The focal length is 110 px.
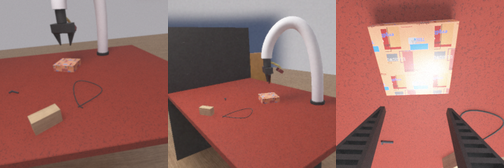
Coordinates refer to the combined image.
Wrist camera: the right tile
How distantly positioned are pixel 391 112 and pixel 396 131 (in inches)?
3.62

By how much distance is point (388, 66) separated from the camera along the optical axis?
6.81 inches

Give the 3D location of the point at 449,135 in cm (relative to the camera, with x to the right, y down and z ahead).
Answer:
(9.7, 16.7, 35.0)

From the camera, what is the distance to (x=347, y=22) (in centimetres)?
16.8

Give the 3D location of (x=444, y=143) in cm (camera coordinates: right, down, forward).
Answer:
(8.7, 21.1, 38.0)

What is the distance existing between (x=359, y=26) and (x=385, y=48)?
0.064 meters

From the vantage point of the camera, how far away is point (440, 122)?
31.2 centimetres

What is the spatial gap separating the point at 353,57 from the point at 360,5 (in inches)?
3.52

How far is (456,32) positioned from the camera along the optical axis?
0.146m

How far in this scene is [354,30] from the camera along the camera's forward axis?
0.574 feet

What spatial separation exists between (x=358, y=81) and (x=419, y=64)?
0.494ft

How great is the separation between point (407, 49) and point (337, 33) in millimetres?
127

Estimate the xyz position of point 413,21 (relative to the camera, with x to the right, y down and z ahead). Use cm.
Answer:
(-1.1, -9.9, 16.9)

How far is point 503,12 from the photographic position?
0.164m

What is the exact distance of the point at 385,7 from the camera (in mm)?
158

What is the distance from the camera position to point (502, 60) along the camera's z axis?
0.207 meters

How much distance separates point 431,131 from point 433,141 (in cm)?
6.1

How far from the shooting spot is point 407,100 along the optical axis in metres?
0.263
